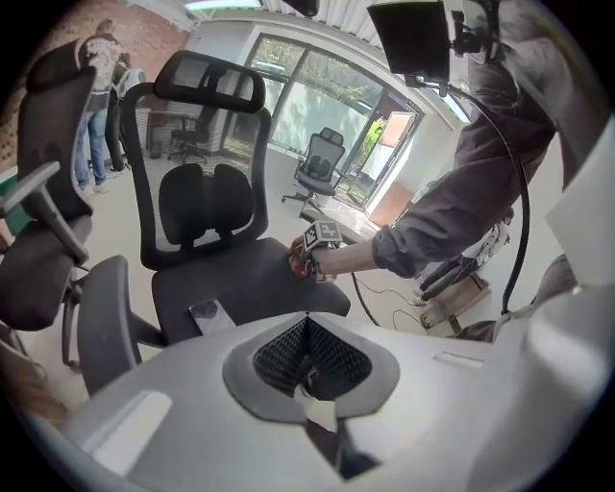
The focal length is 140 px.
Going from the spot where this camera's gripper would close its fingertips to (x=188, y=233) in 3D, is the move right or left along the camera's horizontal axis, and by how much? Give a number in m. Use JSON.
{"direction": "left", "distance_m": 0.375}

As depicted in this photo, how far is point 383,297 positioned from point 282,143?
298.6 cm

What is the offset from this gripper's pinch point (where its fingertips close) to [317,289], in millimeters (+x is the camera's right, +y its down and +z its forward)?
(30, 103, 366)

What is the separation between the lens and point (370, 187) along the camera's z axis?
3212 mm

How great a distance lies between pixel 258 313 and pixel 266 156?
7.359 ft

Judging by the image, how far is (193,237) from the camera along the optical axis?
0.409 metres

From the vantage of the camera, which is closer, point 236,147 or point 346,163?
point 236,147

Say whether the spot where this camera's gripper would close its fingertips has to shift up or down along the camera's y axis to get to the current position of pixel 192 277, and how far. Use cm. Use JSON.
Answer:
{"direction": "down", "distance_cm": 4.5}

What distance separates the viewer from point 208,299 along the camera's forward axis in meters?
0.324

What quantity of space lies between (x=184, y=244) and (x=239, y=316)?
0.955 ft

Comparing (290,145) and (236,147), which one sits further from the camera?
(290,145)

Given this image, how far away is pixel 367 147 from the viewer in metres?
2.691

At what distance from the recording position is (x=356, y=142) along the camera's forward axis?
95.20 inches

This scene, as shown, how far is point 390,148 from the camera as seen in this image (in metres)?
2.568

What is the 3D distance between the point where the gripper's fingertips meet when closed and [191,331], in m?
0.325

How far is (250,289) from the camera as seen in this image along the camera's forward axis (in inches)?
15.81

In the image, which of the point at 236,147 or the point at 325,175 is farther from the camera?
the point at 325,175

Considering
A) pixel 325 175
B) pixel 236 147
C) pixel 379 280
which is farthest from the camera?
pixel 325 175

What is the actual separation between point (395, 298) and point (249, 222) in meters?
1.648

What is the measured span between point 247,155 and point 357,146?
9.206ft

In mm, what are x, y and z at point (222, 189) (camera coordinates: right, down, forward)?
(-282, -182, 434)

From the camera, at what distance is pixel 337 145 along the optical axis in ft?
5.811

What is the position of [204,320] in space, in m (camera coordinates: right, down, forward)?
(-0.238, 0.180, 0.274)

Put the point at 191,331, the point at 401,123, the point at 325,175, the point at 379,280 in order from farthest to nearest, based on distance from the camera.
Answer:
1. the point at 401,123
2. the point at 325,175
3. the point at 379,280
4. the point at 191,331

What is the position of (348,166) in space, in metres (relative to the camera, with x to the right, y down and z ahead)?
(0.857, -1.571, 2.698)

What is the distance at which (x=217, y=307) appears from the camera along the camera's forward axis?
12.40 inches

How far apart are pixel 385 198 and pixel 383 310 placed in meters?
2.384
